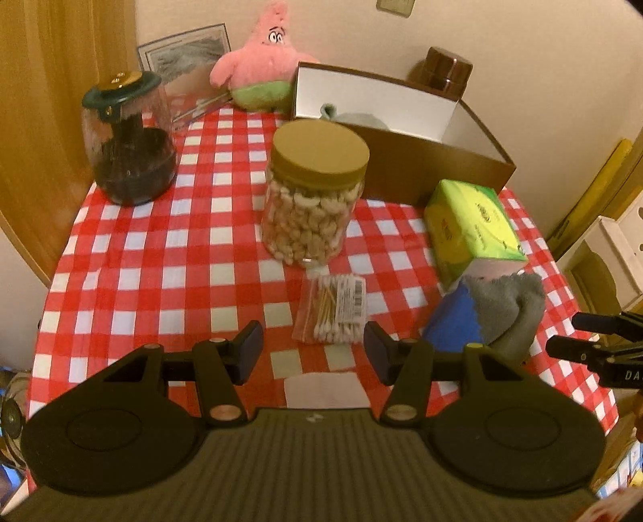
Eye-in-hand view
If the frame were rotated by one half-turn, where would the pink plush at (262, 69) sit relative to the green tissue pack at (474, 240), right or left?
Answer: Right
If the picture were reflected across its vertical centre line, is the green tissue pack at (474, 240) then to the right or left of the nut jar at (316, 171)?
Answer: Left
